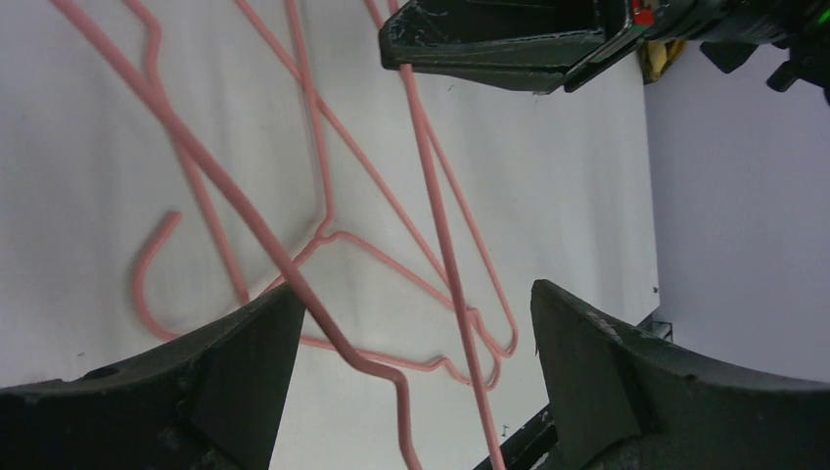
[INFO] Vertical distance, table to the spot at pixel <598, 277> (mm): 0
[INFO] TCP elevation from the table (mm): 108
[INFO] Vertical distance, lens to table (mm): 214
